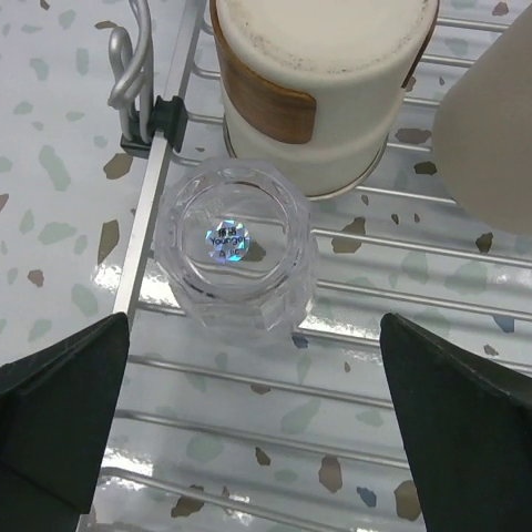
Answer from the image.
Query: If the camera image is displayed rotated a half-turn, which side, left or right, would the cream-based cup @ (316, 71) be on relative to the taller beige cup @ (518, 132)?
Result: right
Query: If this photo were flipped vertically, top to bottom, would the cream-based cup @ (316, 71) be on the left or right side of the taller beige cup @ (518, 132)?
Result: left
